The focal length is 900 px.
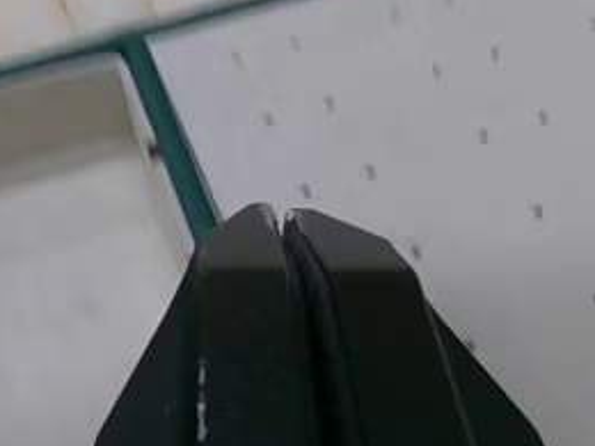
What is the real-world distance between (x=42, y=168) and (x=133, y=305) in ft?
0.104

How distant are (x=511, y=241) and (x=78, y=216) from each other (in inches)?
2.59

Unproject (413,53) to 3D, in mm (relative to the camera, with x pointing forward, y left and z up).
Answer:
(140, -18, 26)

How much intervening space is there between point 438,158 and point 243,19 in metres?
0.041

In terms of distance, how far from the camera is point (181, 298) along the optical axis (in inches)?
3.08

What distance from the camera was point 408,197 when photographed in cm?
12.5

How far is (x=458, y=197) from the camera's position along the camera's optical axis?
126mm

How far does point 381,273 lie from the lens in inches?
3.11

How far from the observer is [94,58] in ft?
0.459

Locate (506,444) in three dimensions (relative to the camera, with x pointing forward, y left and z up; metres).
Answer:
(0.068, -0.015, -0.016)

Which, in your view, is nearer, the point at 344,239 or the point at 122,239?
the point at 344,239

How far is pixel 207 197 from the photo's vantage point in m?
0.127

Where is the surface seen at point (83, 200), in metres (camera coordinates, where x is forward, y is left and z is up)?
(0.143, 0.035, 0.004)

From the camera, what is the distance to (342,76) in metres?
0.137

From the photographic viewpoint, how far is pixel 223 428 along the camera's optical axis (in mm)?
62

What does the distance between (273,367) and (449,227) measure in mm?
61

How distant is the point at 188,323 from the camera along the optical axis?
0.073 metres

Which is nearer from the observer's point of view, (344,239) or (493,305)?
(344,239)

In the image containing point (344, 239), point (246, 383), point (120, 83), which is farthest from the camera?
point (120, 83)

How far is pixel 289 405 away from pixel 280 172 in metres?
0.066

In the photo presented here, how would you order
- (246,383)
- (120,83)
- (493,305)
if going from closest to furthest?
1. (246,383)
2. (493,305)
3. (120,83)
